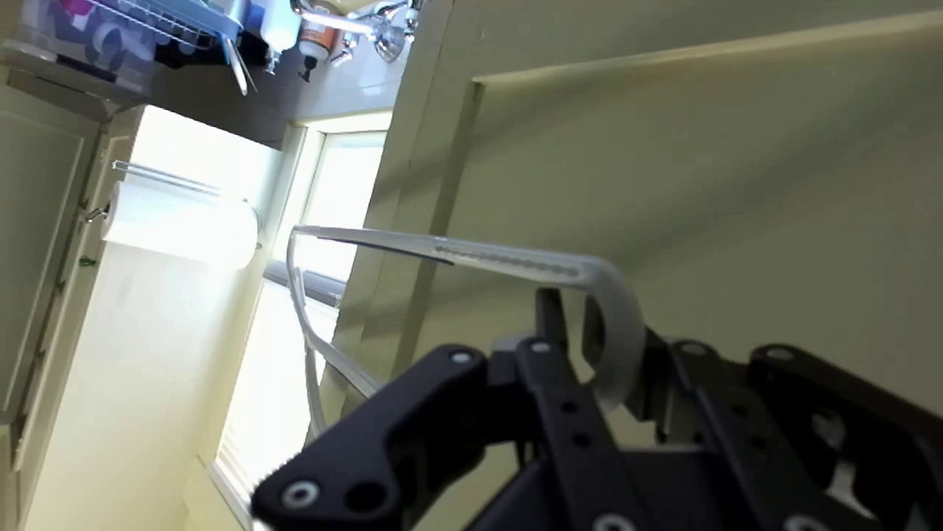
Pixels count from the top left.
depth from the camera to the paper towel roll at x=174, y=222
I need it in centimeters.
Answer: 116.7 centimetres
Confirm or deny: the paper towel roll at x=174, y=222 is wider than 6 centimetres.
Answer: yes
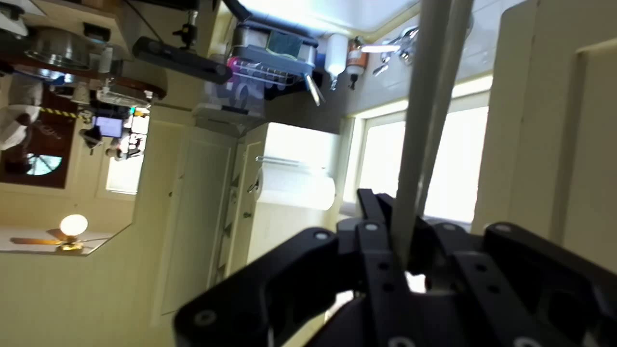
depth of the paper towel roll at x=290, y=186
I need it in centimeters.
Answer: 131.0 centimetres
